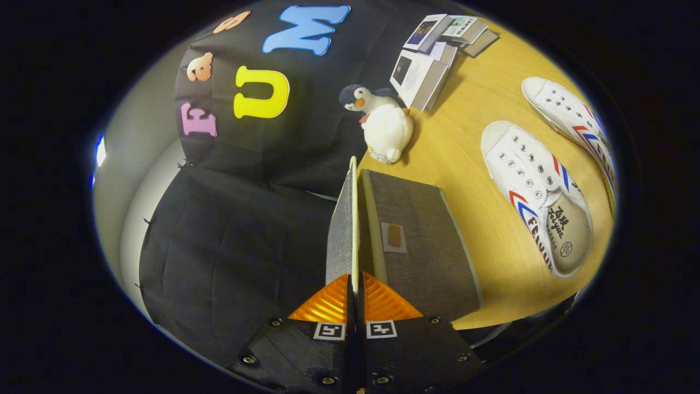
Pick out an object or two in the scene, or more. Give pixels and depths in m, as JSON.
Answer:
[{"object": "grey box", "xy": [426, 246], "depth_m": 0.206}, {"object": "bench", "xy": [465, 159], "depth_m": 0.276}]

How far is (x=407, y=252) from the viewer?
18.9 centimetres

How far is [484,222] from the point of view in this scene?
225mm

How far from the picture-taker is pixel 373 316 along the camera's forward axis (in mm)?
83

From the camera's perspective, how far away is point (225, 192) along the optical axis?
0.898 metres

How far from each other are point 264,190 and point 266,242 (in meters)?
0.379

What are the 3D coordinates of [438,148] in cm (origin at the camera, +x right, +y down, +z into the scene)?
(18.6, -14.4, 35.5)

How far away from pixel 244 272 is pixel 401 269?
88.4 cm

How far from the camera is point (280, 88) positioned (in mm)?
575

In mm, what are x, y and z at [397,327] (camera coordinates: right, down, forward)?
(21, 69, 66)

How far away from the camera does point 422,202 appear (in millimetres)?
263

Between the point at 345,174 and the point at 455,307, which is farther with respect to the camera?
the point at 345,174

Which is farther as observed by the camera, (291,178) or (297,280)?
(291,178)

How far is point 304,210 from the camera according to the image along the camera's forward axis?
105.8cm

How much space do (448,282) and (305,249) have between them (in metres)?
0.875

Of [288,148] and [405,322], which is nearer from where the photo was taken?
[405,322]

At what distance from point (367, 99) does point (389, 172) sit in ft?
0.925

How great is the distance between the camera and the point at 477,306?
167 mm
